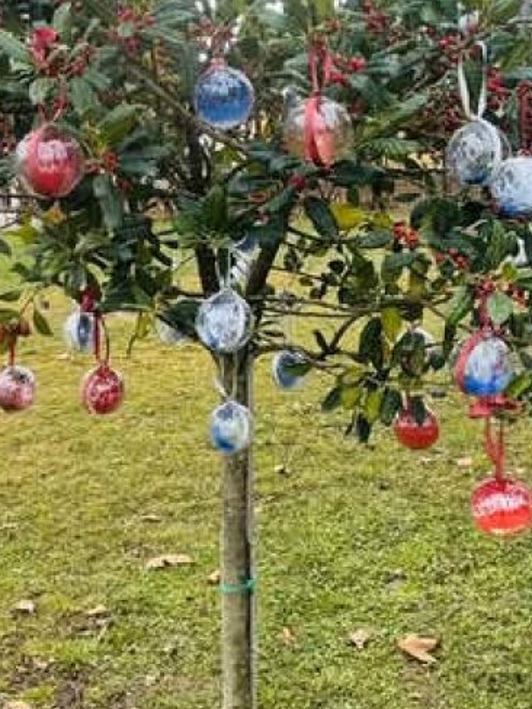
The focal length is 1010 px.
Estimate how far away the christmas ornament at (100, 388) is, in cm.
218.8
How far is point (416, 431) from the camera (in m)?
1.984
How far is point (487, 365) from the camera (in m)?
1.495
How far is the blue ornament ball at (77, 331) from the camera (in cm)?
210.2
